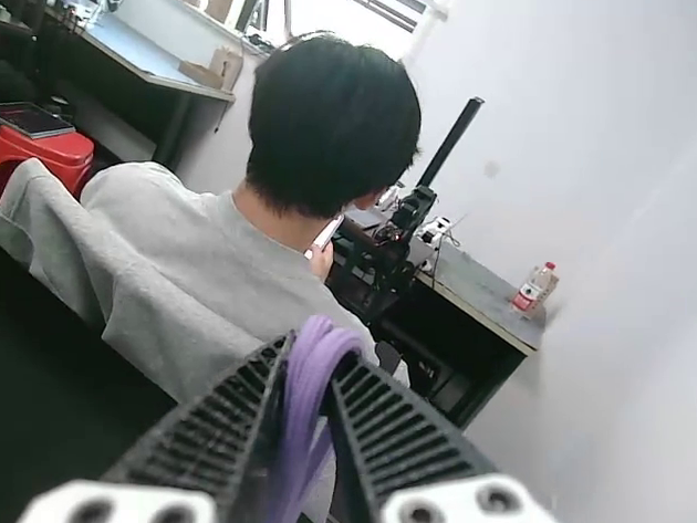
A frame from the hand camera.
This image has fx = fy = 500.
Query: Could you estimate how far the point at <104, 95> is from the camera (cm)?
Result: around 262.7 centimeters
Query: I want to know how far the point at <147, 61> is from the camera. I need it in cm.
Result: around 220.3 centimeters
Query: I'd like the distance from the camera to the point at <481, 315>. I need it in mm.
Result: around 1702 millimeters
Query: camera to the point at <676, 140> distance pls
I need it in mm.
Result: around 1866 millimeters
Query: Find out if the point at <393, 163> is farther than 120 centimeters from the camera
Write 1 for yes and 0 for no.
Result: 0
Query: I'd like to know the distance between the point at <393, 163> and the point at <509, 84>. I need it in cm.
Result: around 166.7 centimeters
